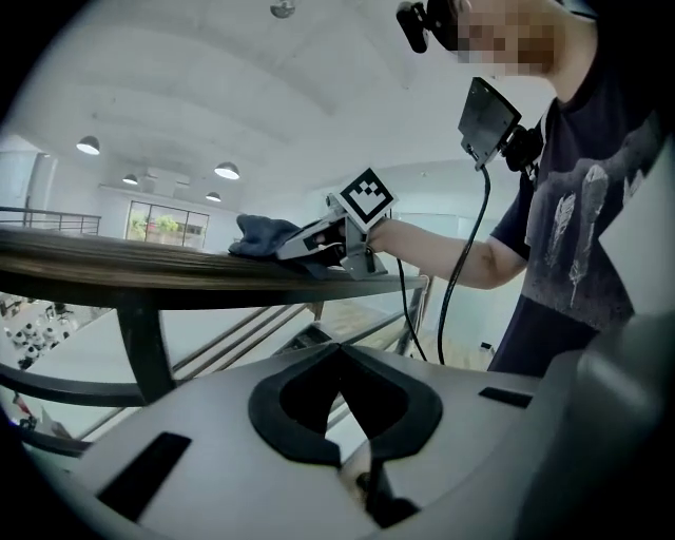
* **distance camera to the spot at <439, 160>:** 1.204 metres
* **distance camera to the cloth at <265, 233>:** 0.208 metres
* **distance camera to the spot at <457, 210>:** 2.579 metres
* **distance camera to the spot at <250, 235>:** 0.206 metres
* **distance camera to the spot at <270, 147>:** 3.104 metres
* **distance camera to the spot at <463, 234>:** 2.512 metres
